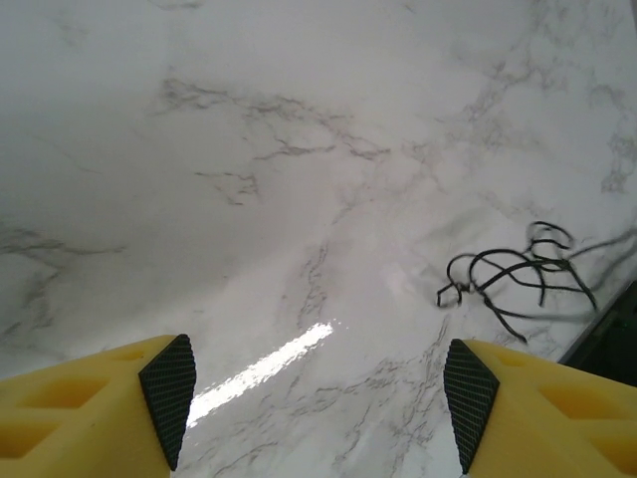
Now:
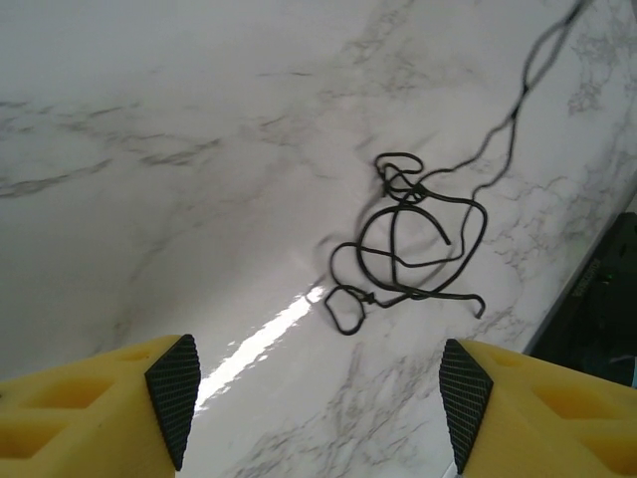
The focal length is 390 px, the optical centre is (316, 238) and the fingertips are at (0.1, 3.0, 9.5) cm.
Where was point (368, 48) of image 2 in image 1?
[477, 112]
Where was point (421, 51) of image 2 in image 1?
[508, 121]
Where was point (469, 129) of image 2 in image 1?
[531, 185]
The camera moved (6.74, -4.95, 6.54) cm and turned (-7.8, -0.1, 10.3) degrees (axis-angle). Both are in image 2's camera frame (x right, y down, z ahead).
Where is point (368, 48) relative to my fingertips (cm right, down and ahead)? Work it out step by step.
In image 1: (477, 112)
Lens distortion: small
Corrected for the turn = (477, 112) rotated by (7.8, 0.1, -10.3) degrees = (456, 21)
Shift in x = 456 - 368 = 88 px
Pixels from centre = 456 - 316 = 140 px
Depth = (focal length × move right - pixels from centre × move ahead) / shift = (390 × 6.74 - 140 × 6.54) / 88 = (2628.6 - 915.6) / 88 = 1713 / 88 = 19.5 cm
Right of the camera = (x - centre x) × depth / focal length = (368 - 316) × 19.5 / 390 = 2.6 cm
Down from the camera = (y - centre y) × depth / focal length = (48 - 238) × 19.5 / 390 = -9.5 cm
From the fingertips = (right, down, depth) - fingertips = (2.6, -9.5, 19.5) - (0.1, 3.0, 9.5) = (2.5, -12.5, 10.0) cm
Between the fingers? no
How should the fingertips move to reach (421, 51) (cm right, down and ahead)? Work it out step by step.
In image 1: (508, 121)
Lens distortion: small
Corrected for the turn = (508, 121) rotated by (7.8, 0.1, -10.3) degrees = (490, 25)
Shift in x = 490 - 421 = 69 px
Pixels from centre = 490 - 316 = 174 px
Depth = (focal length × move right - pixels from centre × move ahead) / shift = (390 × 6.74 - 174 × 6.54) / 69 = (2628.6 - 1137.96) / 69 = 1490.64 / 69 = 21.6 cm
Right of the camera ≈ 5.9 cm
Down from the camera ≈ -10.5 cm
From the fingertips = (right, down, depth) - fingertips = (5.9, -10.5, 21.6) - (0.1, 3.0, 9.5) = (5.8, -13.5, 12.1) cm
Between the fingers? no
